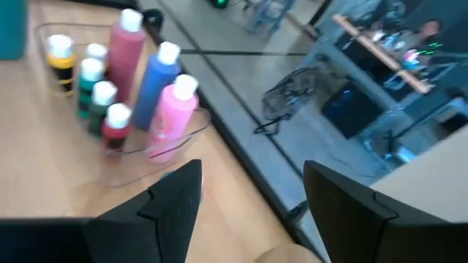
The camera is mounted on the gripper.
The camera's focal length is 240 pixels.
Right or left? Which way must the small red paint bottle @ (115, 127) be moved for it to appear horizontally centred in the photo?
right
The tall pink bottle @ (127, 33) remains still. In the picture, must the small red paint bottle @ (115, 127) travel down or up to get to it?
up
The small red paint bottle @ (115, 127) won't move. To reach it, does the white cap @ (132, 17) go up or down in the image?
down
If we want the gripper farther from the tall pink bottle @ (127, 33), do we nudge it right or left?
right
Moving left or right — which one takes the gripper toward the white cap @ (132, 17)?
left
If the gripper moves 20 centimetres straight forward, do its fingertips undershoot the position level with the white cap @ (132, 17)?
Yes
